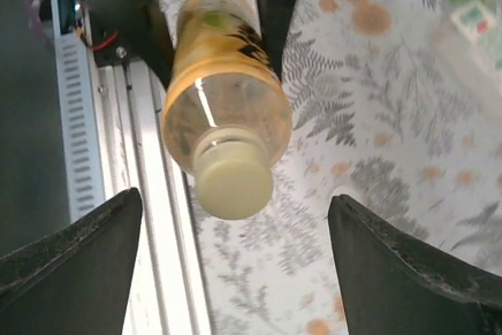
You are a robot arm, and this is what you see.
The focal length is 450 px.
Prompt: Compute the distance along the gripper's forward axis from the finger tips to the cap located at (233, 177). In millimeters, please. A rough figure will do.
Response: approximately 16 mm

